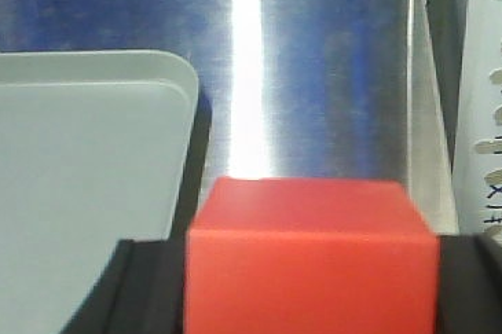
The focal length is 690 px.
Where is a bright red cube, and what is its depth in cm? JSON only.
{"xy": [311, 294], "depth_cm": 8.6}
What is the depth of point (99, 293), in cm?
9.5
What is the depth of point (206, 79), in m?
0.390
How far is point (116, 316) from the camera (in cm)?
9.1
